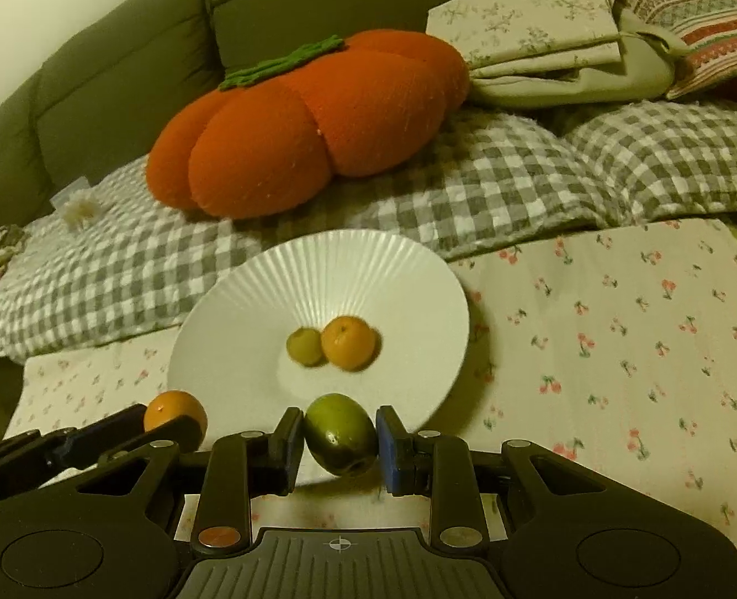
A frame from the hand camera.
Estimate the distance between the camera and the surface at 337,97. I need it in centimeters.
~29.8 centimetres.
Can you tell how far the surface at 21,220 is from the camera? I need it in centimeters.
~82.3 centimetres.
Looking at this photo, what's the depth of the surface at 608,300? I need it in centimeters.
~25.6 centimetres.
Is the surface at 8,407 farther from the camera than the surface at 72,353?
Yes.
